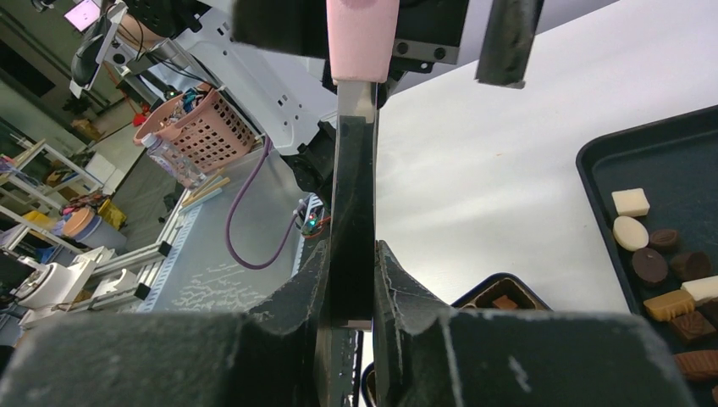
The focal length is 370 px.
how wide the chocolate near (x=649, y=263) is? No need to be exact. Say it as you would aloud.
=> Twenty-seven millimetres.
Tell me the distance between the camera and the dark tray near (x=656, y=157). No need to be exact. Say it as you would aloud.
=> Four hundred eight millimetres.
